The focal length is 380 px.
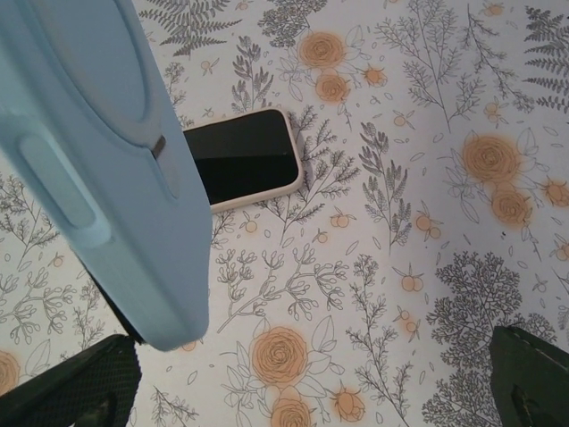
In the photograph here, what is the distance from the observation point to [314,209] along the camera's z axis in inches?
11.61

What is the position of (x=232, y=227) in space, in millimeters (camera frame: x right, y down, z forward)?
(-39, 11, 297)

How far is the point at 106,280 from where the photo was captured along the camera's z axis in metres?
0.08

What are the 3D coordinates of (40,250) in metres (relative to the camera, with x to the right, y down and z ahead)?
(-0.189, 0.029, 0.308)

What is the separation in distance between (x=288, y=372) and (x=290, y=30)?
291 millimetres

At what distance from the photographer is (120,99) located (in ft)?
0.30

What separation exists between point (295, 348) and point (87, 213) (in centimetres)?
21.5

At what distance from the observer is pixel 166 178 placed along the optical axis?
0.11m

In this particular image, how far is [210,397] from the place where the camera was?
0.854ft

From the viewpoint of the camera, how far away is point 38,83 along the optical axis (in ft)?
0.22

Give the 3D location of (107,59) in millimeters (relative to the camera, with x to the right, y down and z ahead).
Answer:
(-41, -36, 92)

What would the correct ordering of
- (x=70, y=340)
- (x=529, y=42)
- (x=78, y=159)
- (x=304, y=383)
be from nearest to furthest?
(x=78, y=159) → (x=304, y=383) → (x=70, y=340) → (x=529, y=42)

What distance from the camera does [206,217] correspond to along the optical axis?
14.2 cm

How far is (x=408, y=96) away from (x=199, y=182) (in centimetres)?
23.6

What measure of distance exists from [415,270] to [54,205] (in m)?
0.24

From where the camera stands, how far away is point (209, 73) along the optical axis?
0.35 meters

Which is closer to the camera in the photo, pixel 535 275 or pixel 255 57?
pixel 535 275

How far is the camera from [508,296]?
10.19 inches

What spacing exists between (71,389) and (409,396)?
0.23 m

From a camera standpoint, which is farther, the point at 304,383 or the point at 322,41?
the point at 322,41

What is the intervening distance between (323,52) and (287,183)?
0.14 metres

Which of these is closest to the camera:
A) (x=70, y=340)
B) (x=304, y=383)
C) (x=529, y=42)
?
(x=304, y=383)

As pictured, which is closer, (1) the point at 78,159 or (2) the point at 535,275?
(1) the point at 78,159
